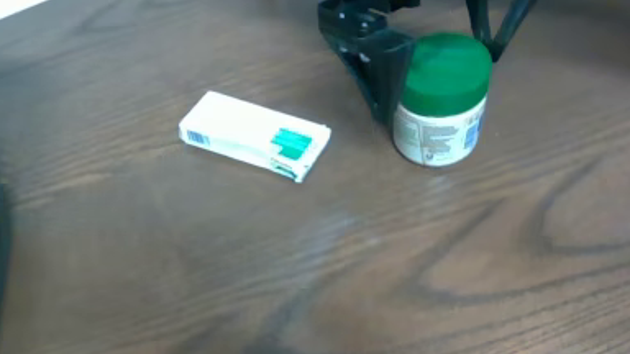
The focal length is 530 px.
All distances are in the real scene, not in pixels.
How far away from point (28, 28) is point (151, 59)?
0.20 meters

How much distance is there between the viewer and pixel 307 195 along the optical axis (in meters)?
0.44

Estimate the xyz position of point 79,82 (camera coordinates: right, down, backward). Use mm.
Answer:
(-257, -104, -561)

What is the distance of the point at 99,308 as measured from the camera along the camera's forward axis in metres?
0.40

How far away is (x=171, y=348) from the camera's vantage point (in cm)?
37.1

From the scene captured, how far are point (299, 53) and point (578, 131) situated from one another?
260 mm

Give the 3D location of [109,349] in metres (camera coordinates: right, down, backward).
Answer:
(-0.153, 0.129, -0.373)

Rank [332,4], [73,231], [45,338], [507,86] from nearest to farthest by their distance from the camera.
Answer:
[332,4], [45,338], [73,231], [507,86]

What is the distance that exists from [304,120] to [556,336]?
24.8 centimetres

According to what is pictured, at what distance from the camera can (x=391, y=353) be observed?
0.36 meters

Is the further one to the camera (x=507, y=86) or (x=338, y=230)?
(x=507, y=86)

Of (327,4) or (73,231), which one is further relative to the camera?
(73,231)

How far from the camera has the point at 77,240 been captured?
0.44 meters

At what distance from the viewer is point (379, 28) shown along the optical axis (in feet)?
1.10

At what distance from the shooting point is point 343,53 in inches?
13.48

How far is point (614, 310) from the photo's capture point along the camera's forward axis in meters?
0.37

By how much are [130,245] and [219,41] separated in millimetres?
255

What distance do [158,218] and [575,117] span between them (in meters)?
0.36

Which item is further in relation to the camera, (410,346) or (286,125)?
(286,125)

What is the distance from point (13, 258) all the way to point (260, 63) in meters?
0.30

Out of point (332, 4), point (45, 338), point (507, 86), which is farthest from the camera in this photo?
point (507, 86)

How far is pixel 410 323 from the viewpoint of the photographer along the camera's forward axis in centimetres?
37.3

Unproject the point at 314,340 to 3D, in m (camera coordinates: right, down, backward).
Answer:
(-0.001, 0.114, -0.369)
